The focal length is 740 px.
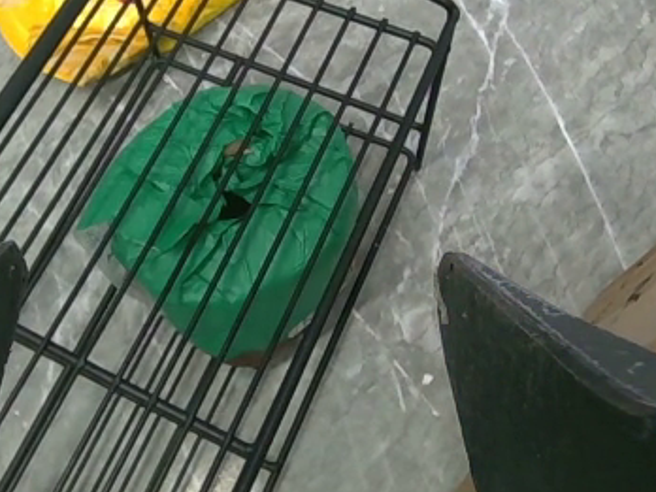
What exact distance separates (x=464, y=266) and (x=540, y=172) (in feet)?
1.251

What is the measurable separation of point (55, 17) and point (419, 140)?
304 millimetres

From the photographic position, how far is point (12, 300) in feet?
0.460

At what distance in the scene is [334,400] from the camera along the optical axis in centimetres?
44.4

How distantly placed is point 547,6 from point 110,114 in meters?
0.324

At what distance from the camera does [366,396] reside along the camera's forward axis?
1.460ft

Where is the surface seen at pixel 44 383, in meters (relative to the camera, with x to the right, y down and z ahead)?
(-0.171, 0.083, 0.439)

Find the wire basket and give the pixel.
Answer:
(278, 4)

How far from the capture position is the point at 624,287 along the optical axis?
1.266 ft

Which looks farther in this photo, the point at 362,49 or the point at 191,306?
the point at 362,49

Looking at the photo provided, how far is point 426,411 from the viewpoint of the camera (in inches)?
17.45

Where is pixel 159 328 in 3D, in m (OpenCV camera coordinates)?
(-0.103, 0.050, 0.448)

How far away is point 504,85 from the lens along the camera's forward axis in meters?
0.517

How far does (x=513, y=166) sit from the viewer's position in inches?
19.56

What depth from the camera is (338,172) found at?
1.163 feet

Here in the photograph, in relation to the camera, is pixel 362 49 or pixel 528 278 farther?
pixel 362 49

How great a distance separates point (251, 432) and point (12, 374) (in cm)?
15.0

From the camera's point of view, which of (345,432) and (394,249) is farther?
(394,249)
